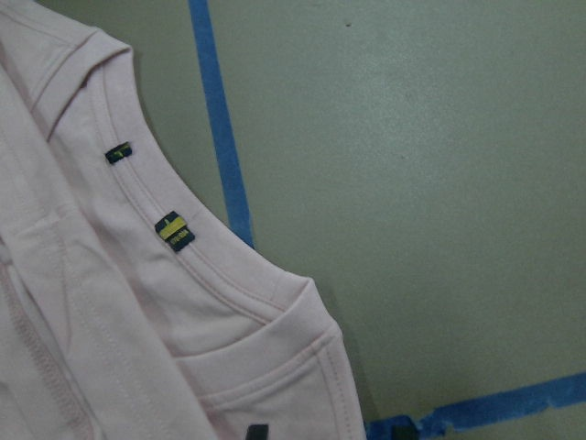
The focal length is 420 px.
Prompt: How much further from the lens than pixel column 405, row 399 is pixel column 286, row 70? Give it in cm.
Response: about 4.9 centimeters

